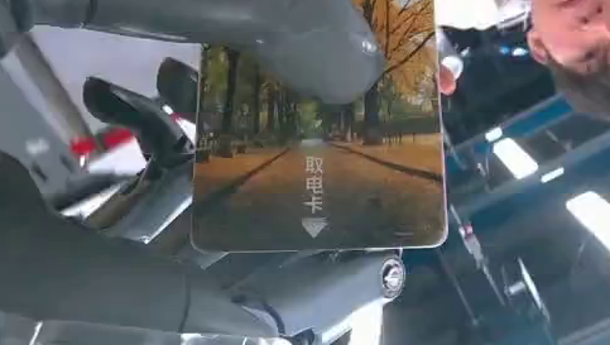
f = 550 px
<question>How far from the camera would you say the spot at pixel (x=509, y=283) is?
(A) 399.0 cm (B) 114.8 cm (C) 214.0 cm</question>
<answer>(C) 214.0 cm</answer>
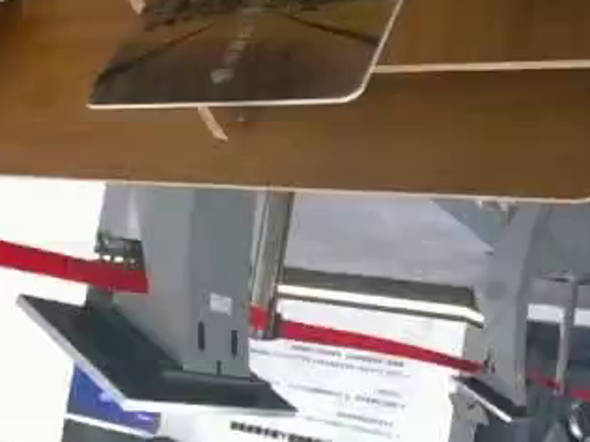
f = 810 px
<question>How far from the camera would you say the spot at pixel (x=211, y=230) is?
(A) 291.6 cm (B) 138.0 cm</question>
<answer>(B) 138.0 cm</answer>
